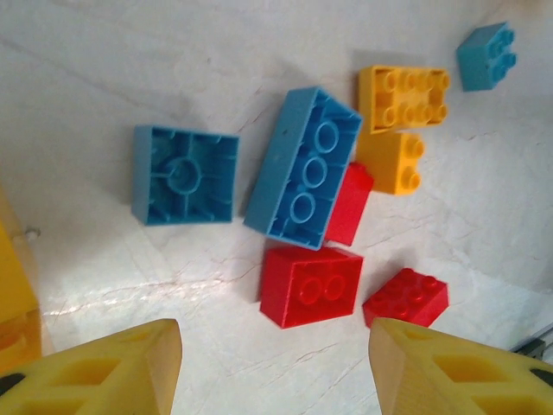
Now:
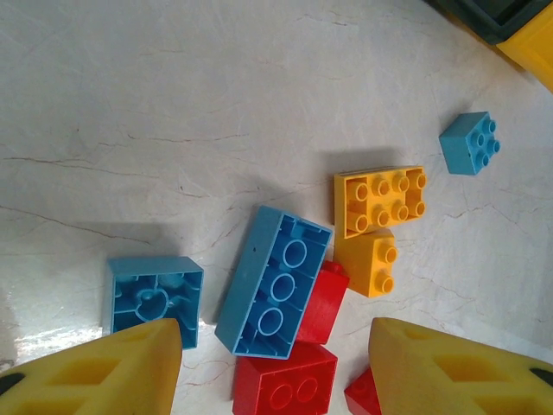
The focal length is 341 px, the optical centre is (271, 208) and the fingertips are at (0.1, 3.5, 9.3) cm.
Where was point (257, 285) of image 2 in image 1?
[292, 164]
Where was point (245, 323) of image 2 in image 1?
[279, 204]
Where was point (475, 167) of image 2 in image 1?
[492, 80]
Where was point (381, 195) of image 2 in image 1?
[408, 90]
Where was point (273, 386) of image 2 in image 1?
[303, 278]
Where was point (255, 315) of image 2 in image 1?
[287, 199]
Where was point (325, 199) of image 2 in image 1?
[349, 97]
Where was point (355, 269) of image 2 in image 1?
[381, 168]
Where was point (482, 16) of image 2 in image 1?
out of view
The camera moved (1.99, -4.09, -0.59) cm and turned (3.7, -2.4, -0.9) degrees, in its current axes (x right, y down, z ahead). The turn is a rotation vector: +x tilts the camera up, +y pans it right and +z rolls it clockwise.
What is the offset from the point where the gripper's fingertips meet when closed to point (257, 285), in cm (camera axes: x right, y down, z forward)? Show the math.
Same point in image 1: (292, 164)
Lens distortion: small
With the camera's turn undone = (292, 164) rotated by (-3.7, 2.4, 0.9) degrees = (307, 187)
Shift in y = 187 - 285 = -98 px
Pixels from centre = 187 - 208 = -21 px
Depth = (focal length * move down - pixels from centre * move ahead) / shift = (341 * (-4.09) - (-21) * (-0.59)) / (-98) = (-1394.69 - 12.39) / (-98) = -1407.08 / (-98) = 14.4 cm
Right of the camera = (x - centre x) * depth / focal length = (257 - 271) * 14.4 / 341 = -0.6 cm
Down from the camera = (y - centre y) * depth / focal length = (285 - 208) * 14.4 / 341 = 3.3 cm
From the fingertips = (right, down, depth) - fingertips = (-0.6, 3.3, 14.4) - (0.1, 3.5, 9.3) = (-0.7, -0.2, 5.1) cm
Is that point where the fingertips would close? no
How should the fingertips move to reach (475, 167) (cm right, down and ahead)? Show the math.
Same point in image 1: (492, 80)
Lens distortion: small
With the camera's turn undone = (492, 80) rotated by (-3.7, 2.4, 0.9) degrees = (510, 105)
Shift in y = 105 - 167 = -62 px
Pixels from centre = 105 - 208 = -103 px
Depth = (focal length * move down - pixels from centre * move ahead) / shift = (341 * (-4.09) - (-103) * (-0.59)) / (-62) = (-1394.69 - 60.77) / (-62) = -1455.46 / (-62) = 23.5 cm
Right of the camera ≈ 14.3 cm
Down from the camera ≈ -2.9 cm
From the fingertips = (right, down, depth) - fingertips = (14.3, -2.9, 23.5) - (0.1, 3.5, 9.3) = (14.2, -6.4, 14.2) cm
Is that point where the fingertips would close? no
